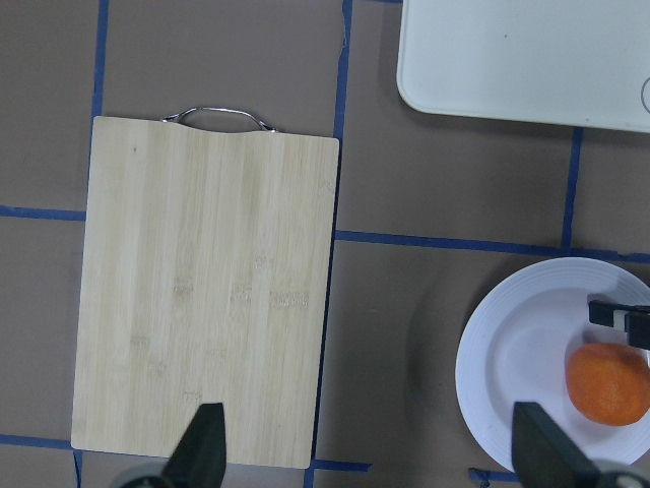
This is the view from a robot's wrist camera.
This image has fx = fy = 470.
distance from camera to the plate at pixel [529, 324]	47.8 centimeters
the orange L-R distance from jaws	24.3 centimeters to the right
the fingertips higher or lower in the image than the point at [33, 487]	higher
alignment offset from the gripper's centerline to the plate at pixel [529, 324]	19.3 centimeters to the right, 5.7 centimeters down
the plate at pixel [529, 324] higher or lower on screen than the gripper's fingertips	higher
